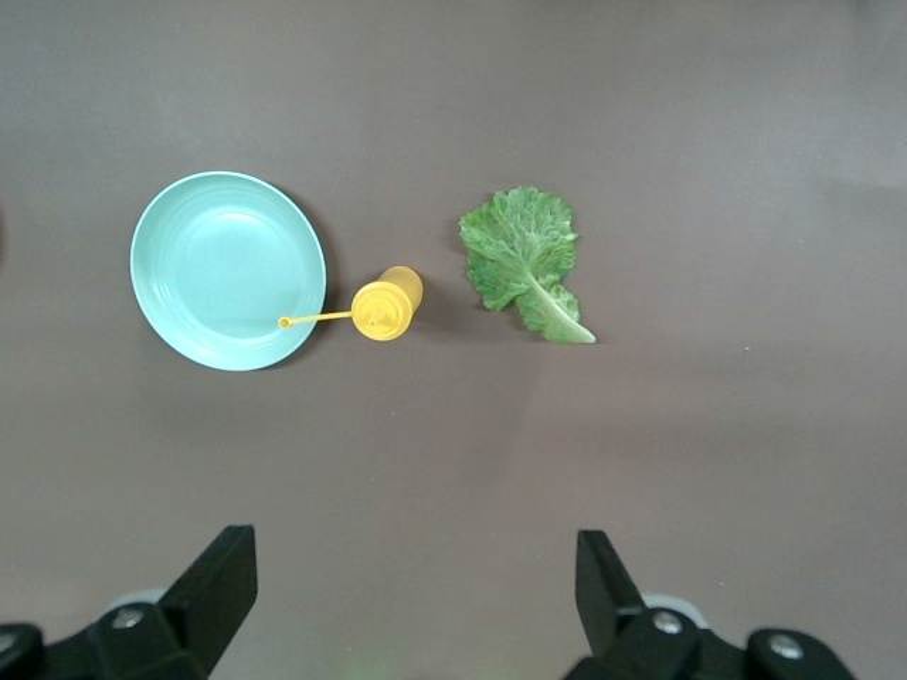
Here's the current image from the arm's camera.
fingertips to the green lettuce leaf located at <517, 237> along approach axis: 389 millimeters
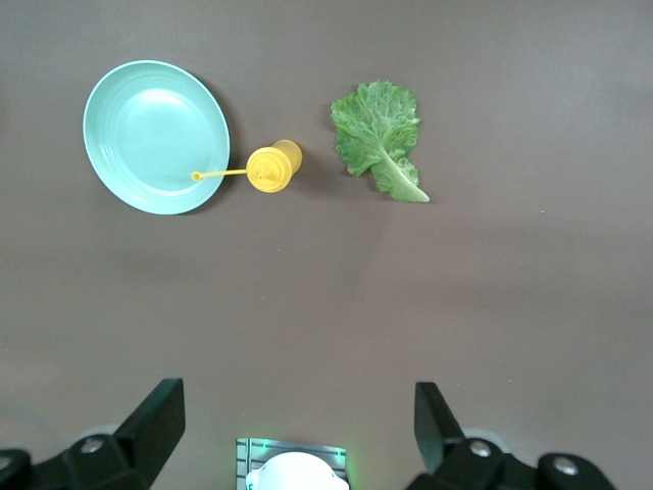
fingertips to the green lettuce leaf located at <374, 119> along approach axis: 368 millimeters
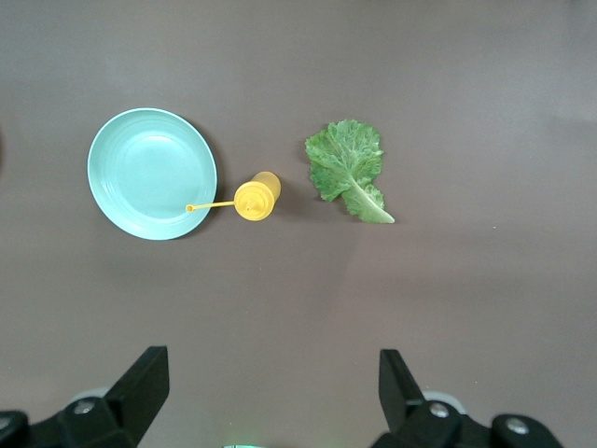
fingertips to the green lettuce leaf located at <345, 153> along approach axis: 387 millimeters
